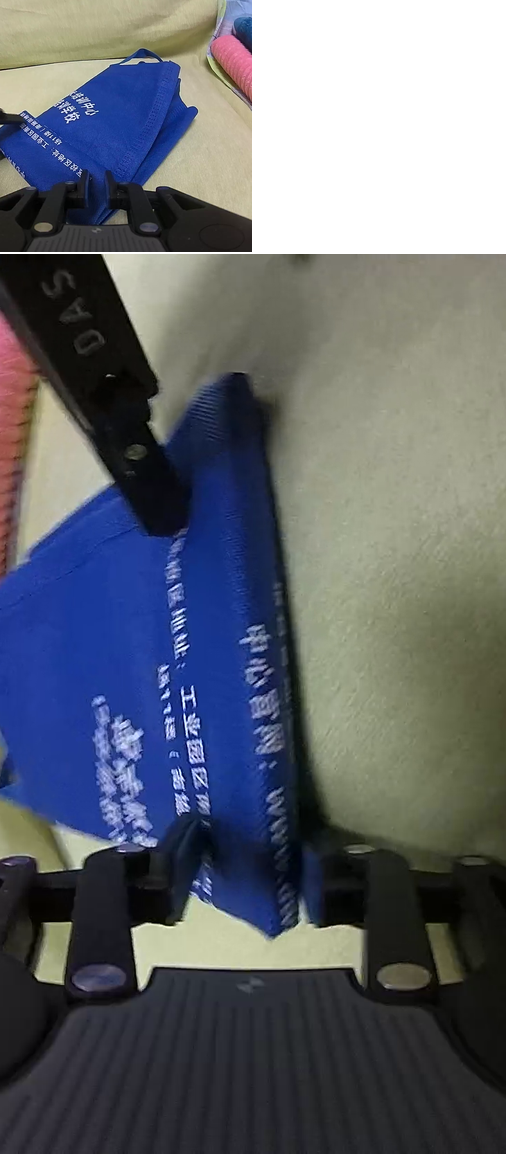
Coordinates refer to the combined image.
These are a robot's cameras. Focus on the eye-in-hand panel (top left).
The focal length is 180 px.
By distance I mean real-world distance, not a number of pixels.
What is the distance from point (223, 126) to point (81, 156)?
0.781 ft

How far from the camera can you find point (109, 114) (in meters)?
0.226

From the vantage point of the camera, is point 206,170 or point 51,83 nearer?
point 206,170

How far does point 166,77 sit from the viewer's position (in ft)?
0.790

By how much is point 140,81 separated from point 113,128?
75 millimetres

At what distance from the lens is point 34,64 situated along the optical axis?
0.483 m

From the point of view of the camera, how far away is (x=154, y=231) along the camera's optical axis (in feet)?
0.181

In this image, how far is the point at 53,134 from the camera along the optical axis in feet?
0.669

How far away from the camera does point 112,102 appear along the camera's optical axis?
23.3 centimetres

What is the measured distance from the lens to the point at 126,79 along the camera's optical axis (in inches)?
9.66

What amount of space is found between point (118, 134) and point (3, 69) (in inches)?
20.31

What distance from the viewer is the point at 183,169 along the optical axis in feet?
0.653

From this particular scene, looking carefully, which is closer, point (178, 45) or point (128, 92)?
point (128, 92)

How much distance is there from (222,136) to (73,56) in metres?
0.443

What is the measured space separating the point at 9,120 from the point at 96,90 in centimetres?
13.2

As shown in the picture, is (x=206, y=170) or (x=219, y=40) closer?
(x=206, y=170)

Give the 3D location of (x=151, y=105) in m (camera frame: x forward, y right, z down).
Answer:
(0.213, 0.031, -0.024)

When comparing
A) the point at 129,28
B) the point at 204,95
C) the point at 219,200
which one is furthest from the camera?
the point at 129,28

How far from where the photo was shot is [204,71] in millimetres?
491

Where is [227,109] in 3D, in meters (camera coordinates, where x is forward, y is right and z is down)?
(0.326, 0.211, -0.034)

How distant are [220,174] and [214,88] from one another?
0.916ft

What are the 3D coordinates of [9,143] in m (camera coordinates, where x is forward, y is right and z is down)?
(0.188, -0.143, 0.021)

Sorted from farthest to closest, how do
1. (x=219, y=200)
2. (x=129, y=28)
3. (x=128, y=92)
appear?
(x=129, y=28) → (x=128, y=92) → (x=219, y=200)
